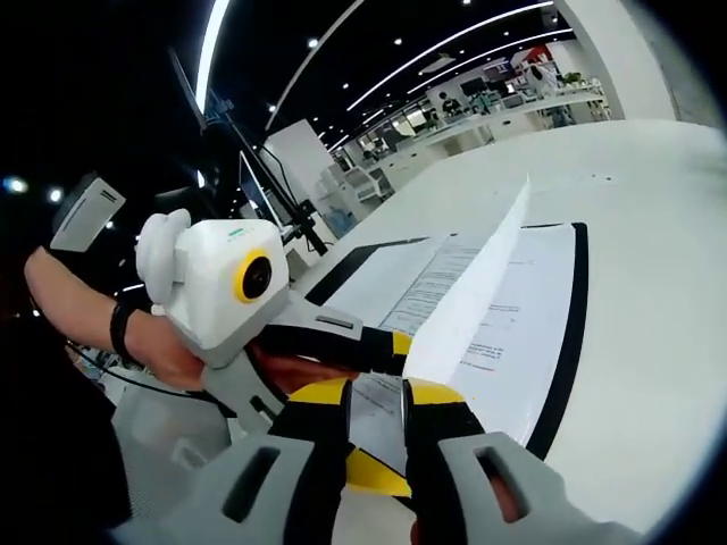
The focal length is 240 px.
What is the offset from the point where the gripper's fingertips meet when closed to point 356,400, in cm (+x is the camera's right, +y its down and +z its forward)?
(-1.9, 4.7, 6.8)

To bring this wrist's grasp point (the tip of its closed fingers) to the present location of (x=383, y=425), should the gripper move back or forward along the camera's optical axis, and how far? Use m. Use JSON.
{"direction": "forward", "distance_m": 0.032}

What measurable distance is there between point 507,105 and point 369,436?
439.6 centimetres

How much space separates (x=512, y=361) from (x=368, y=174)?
333.2 cm

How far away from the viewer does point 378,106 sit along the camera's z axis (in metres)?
4.62

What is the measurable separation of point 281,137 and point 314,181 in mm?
1210

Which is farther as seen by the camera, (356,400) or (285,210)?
(285,210)

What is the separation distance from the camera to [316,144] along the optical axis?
424.9 centimetres

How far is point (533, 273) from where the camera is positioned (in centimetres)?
19.5

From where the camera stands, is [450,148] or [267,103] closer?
[450,148]

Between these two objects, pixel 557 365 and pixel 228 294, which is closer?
pixel 228 294

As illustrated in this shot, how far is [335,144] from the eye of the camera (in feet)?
16.43

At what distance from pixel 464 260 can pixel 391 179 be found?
2.86 meters

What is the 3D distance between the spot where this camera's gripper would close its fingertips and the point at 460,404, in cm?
5.6

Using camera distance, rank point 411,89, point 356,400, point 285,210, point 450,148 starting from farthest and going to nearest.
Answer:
point 411,89
point 450,148
point 285,210
point 356,400

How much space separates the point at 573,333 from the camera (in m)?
0.13

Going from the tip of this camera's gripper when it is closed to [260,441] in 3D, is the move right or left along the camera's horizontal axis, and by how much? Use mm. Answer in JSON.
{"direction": "left", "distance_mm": 38}

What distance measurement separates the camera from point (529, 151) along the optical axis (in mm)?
491

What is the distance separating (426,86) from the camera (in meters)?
4.35

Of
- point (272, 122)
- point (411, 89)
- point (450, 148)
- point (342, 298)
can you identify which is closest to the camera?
point (342, 298)

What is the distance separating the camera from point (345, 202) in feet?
12.17

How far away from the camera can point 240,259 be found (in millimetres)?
96

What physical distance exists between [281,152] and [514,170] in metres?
4.54

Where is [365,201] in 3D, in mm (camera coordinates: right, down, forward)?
(-114, -1134, 3455)

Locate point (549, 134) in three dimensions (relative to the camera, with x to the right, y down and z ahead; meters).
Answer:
(0.591, -0.481, 0.534)

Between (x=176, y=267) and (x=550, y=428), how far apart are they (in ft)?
0.73

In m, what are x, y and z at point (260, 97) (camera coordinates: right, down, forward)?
(-1.804, -2.908, 2.735)
